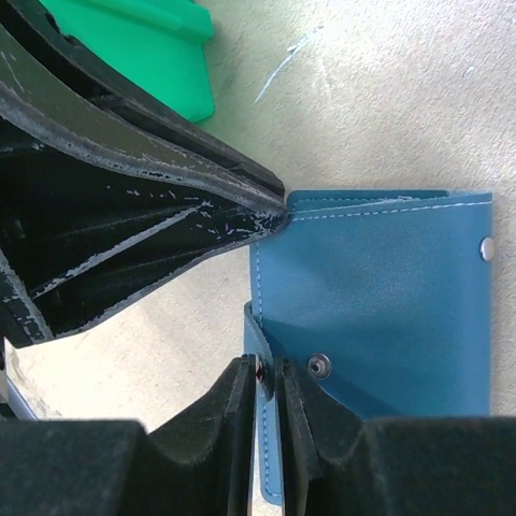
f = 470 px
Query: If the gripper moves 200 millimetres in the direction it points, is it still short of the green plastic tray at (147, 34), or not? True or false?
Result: False.
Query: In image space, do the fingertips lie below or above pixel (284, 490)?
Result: Above.
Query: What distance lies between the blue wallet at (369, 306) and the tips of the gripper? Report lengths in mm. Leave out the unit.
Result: 35
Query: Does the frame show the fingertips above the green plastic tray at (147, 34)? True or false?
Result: False.
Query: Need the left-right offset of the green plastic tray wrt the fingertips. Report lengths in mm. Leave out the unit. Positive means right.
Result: -41
